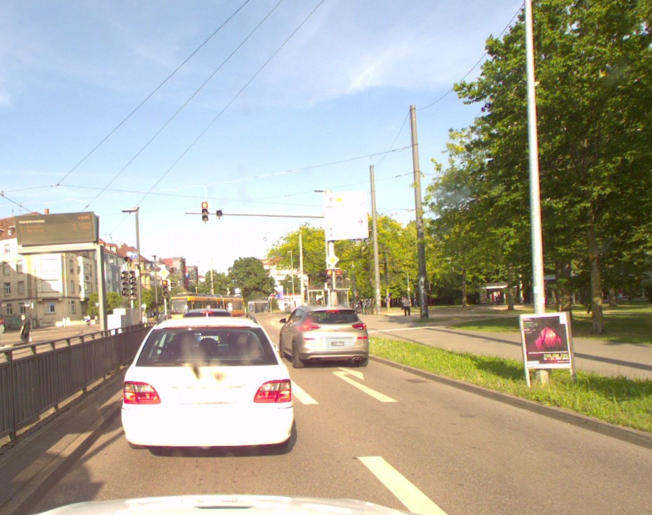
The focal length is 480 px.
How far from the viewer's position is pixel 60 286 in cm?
6873

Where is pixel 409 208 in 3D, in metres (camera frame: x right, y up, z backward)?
(4.59, 2.87, -32.78)

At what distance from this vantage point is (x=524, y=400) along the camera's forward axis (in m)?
7.93

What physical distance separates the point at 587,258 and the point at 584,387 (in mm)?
10959

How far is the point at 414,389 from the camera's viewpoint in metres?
9.34

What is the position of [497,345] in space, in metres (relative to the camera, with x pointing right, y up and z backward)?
(4.52, -2.52, -14.98)

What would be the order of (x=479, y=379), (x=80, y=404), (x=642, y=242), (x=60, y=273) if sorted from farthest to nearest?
(x=60, y=273) > (x=642, y=242) > (x=479, y=379) > (x=80, y=404)

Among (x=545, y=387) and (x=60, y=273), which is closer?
(x=545, y=387)

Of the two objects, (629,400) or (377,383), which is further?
(377,383)

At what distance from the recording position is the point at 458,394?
29.3 feet

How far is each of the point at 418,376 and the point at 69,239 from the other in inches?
317

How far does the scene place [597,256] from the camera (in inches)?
710

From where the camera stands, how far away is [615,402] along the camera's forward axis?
733 centimetres

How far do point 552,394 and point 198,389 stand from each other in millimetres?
5512

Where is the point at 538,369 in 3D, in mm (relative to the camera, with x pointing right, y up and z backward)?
(3338, -1898, -8978)

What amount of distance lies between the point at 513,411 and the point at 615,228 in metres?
13.1

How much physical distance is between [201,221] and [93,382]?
12.9 meters

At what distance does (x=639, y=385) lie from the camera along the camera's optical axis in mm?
8013

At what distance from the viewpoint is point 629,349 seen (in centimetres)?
1285

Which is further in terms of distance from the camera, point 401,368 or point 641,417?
point 401,368

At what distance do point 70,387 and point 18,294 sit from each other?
7558cm

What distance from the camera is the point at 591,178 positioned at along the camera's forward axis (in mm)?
15814

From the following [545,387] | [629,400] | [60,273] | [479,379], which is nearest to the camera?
[629,400]
